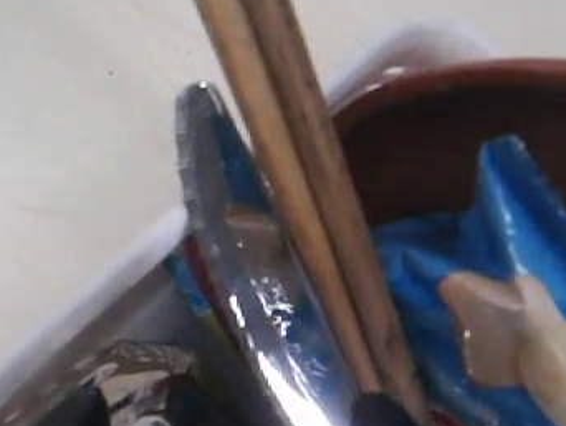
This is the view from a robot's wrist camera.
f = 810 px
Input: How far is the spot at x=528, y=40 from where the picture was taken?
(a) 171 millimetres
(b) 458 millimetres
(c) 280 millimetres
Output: (c) 280 millimetres
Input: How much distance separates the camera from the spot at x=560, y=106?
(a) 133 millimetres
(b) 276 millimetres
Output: (a) 133 millimetres
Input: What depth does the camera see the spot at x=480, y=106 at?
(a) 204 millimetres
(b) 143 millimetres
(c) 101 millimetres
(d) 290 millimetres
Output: (b) 143 millimetres
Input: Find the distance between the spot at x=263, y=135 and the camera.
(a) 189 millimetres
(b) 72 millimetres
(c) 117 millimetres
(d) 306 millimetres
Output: (c) 117 millimetres
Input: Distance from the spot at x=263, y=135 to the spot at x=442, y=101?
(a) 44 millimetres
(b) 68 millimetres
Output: (a) 44 millimetres
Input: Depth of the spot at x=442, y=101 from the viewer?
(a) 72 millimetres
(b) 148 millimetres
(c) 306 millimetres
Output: (b) 148 millimetres
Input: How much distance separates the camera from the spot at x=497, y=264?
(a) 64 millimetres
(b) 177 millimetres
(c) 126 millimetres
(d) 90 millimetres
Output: (c) 126 millimetres
